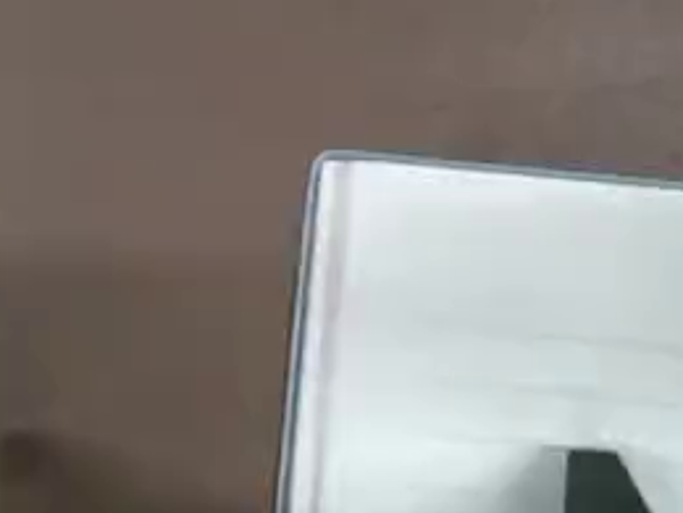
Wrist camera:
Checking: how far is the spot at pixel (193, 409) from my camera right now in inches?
approximately 6.4 inches
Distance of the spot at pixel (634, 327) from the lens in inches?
approximately 6.0 inches
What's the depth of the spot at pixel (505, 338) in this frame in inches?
approximately 6.0 inches
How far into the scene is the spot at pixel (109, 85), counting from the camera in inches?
approximately 6.3 inches
